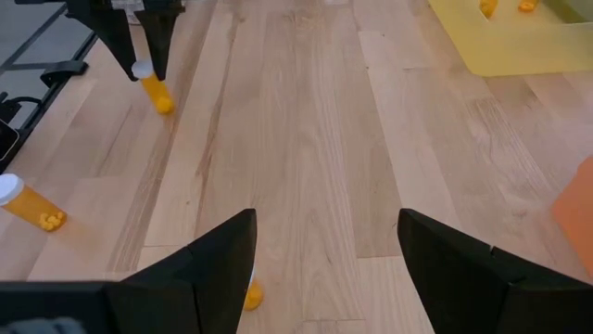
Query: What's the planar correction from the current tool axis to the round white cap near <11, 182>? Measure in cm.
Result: left: 24.0; down: 3.8
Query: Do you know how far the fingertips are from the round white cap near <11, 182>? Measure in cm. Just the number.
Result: 27.2
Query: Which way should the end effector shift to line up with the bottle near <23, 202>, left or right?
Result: left
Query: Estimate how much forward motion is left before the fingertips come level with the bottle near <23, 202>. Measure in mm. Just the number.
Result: 124
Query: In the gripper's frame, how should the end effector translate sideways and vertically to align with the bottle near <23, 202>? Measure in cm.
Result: left: 23.8; down: 5.7
